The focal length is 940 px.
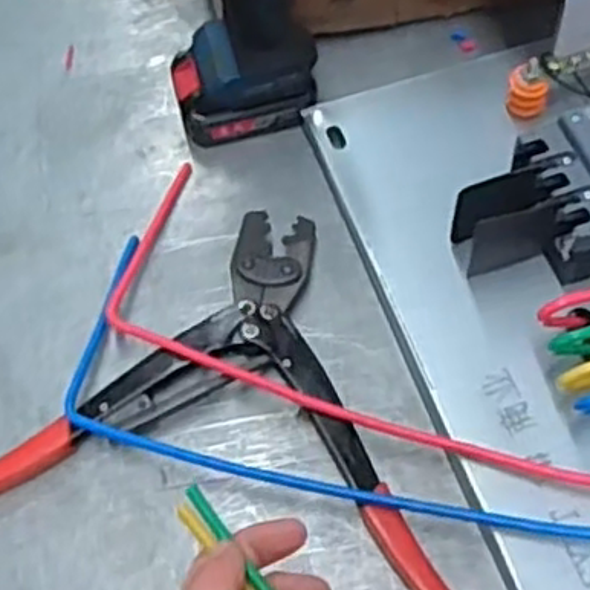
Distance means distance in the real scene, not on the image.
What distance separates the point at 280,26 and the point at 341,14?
9.4 cm

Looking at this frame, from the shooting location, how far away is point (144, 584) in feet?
1.64

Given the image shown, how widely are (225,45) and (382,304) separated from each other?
20.4 centimetres

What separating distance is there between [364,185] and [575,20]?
16.5cm

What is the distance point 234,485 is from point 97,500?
0.08 metres

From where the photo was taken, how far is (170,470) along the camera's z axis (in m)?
0.52

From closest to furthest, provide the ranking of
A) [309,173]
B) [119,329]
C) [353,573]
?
[353,573]
[119,329]
[309,173]

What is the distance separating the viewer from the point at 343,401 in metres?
0.54

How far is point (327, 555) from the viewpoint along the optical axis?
50.2 cm

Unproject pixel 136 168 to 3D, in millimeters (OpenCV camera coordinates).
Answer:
(-108, -86, 635)

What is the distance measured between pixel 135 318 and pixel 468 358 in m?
0.20

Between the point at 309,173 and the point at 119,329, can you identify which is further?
the point at 309,173

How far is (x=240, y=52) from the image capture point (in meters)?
0.61

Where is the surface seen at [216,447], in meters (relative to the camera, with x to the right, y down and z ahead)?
(-0.044, 0.084, 0.534)

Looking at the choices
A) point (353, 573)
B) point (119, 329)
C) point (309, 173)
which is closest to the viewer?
point (353, 573)

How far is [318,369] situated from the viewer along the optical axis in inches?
21.28

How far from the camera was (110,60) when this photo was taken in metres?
0.69

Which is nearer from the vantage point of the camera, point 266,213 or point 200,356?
point 200,356

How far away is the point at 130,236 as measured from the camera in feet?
1.99

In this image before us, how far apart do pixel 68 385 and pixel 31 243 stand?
114 mm

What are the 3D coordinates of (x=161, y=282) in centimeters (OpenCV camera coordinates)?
(-8.3, -0.8, 58.6)

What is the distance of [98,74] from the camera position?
0.68m

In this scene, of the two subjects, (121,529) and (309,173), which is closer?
(121,529)
